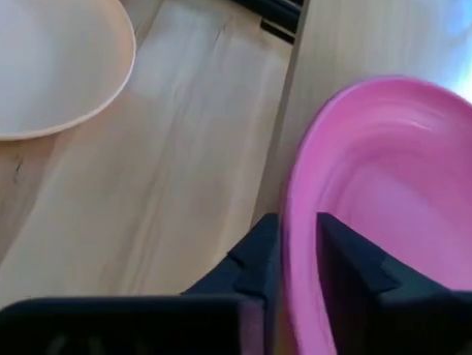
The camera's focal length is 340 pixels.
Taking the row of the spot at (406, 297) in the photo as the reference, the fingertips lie above it.
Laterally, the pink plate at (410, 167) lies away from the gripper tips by 66 millimetres to the right.
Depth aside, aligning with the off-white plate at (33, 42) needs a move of 203 millimetres to the left and 57 millimetres up.
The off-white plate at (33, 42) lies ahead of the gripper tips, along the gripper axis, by 193 millimetres.
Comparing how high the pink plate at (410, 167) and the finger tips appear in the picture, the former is higher.
